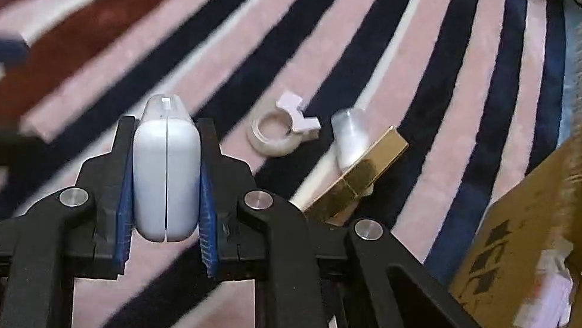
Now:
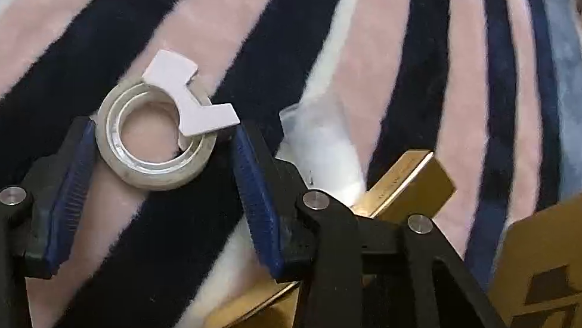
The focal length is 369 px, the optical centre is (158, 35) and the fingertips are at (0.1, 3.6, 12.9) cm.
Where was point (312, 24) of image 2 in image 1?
[362, 72]
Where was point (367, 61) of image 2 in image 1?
[392, 95]
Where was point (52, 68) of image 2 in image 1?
[221, 97]
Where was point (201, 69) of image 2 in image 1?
[302, 99]
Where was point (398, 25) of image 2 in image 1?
[418, 72]
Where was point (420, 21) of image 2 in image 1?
[435, 69]
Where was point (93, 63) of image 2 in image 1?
[241, 95]
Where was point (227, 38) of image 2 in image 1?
[313, 82]
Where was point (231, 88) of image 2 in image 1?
[314, 108]
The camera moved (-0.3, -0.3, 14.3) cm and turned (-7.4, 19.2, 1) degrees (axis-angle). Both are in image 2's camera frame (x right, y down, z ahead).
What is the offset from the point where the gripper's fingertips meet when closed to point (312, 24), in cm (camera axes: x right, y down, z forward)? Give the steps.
Same point in image 1: (362, 72)
Lens distortion: too large to triangulate
Depth by eye ≈ 15.9 cm
Right of the camera ≈ 7.1 cm
Down from the camera ≈ -0.5 cm
Offset = (right, down, depth) − fingertips = (7.1, -0.5, 15.9) − (0.1, 3.6, 12.9) = (7.0, -4.1, 3.0) cm
If I closed now, would that point be between the fingertips? no
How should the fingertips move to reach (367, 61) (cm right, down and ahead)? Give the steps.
Same point in image 1: (392, 95)
Lens distortion: too large to triangulate
Depth by eye ≈ 14.9 cm
Right of the camera ≈ 9.5 cm
Down from the camera ≈ 1.2 cm
Offset = (right, down, depth) − fingertips = (9.5, 1.2, 14.9) − (0.1, 3.6, 12.9) = (9.4, -2.4, 2.0) cm
If I closed now, would that point be between the fingertips? no
